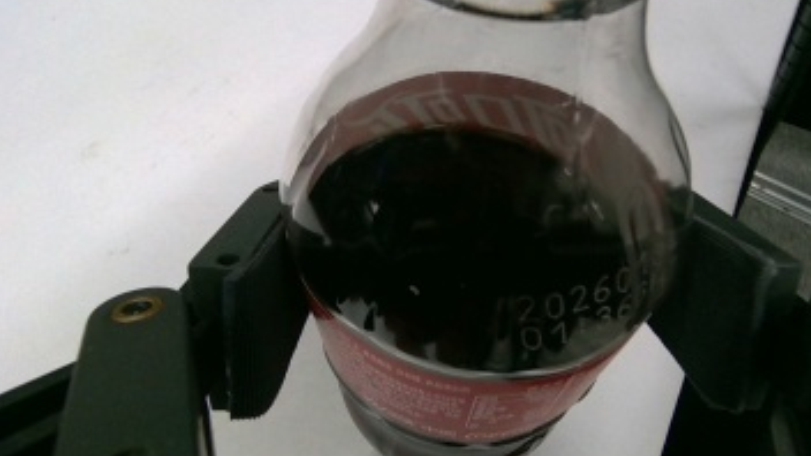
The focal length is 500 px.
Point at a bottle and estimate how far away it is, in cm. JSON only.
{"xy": [484, 187], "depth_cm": 6.6}
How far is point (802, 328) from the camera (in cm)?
7.3
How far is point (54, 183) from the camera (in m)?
0.23
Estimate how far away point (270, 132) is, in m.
0.26
